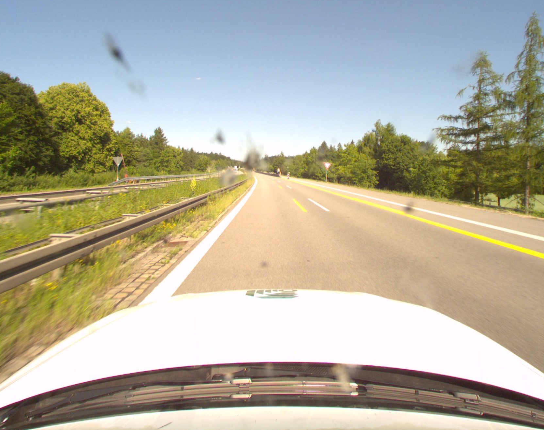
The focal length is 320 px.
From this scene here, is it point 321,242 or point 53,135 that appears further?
point 53,135

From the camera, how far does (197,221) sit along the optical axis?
9205 mm

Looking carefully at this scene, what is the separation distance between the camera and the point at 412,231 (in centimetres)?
793

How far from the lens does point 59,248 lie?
369 centimetres

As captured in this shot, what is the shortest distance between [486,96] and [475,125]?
1.89 m

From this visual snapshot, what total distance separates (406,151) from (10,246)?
7065 centimetres

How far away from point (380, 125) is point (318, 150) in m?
20.0

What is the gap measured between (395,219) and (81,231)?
846 centimetres

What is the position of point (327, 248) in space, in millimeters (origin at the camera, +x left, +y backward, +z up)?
(-1073, -6386, -614)

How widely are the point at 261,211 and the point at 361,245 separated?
6.18 meters

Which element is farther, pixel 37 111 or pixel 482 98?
pixel 37 111

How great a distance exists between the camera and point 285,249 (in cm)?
635

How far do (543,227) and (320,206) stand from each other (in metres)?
7.26

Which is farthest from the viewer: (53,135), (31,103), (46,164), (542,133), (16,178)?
(53,135)

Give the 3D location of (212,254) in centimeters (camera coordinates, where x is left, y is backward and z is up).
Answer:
(113, -608, -71)

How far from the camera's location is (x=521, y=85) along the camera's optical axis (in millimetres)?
14788

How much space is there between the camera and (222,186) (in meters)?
16.2

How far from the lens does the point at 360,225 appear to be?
8.69m

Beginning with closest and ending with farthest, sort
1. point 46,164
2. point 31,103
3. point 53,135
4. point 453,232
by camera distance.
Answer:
1. point 453,232
2. point 31,103
3. point 46,164
4. point 53,135

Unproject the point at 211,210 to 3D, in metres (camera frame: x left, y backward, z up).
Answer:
(2.02, -10.53, 0.17)

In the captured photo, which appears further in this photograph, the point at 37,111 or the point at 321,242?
the point at 37,111

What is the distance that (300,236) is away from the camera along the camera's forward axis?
7.45 metres

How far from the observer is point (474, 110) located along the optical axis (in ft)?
63.1
